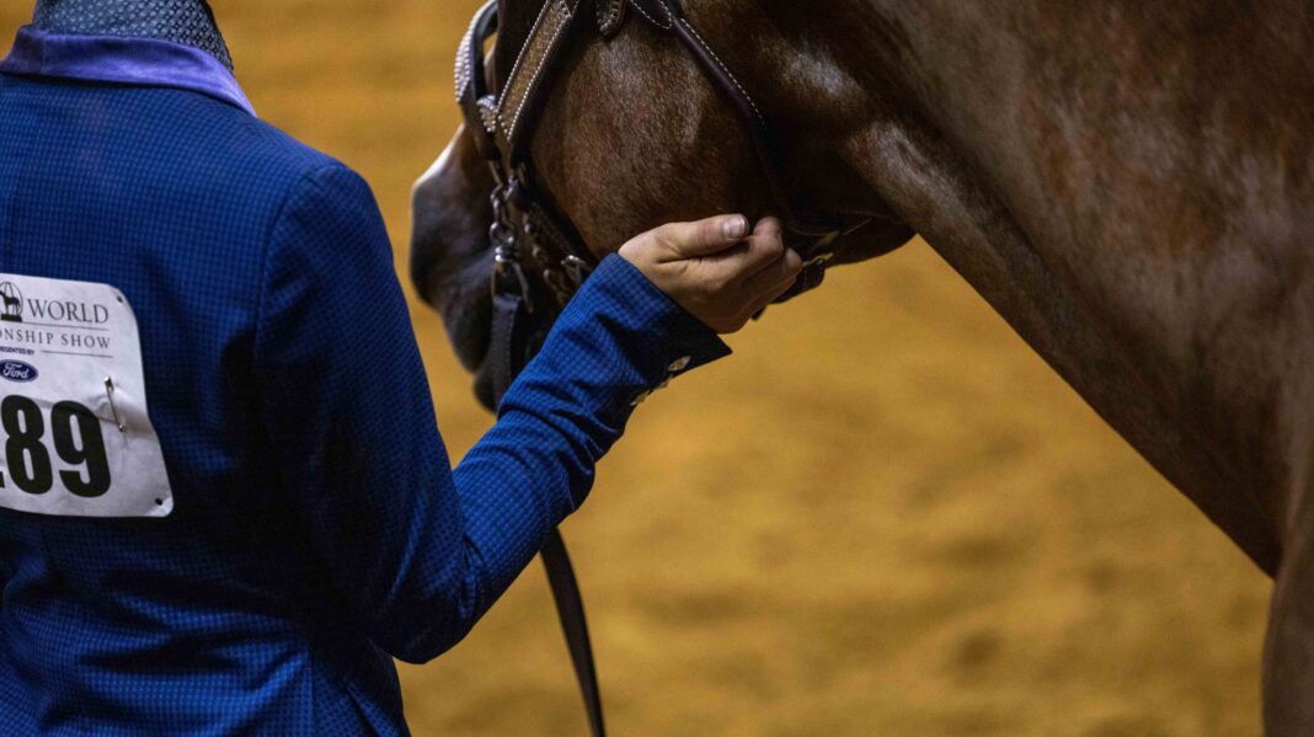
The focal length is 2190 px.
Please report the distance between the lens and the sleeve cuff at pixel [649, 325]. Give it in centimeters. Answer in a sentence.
The estimated depth of the sleeve cuff at pixel [649, 325] from the camera is 148.1 centimeters.
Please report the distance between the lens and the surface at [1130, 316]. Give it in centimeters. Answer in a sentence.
The estimated depth of the surface at [1130, 316] from the camera is 132.7 centimeters.
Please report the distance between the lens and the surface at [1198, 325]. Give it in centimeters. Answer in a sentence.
The estimated depth of the surface at [1198, 325] from the camera is 130.0 centimeters.
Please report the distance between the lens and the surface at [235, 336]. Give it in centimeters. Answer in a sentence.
The estimated depth of the surface at [235, 336] from the camera is 128.6 centimeters.
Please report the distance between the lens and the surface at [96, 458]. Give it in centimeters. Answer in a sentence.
The estimated depth of the surface at [96, 458] from the camera is 133.1 centimeters.
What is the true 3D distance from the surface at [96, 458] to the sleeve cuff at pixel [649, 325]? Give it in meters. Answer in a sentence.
The straight-line distance between the surface at [96, 458] and the sleeve cuff at pixel [649, 325] is 0.377 meters.
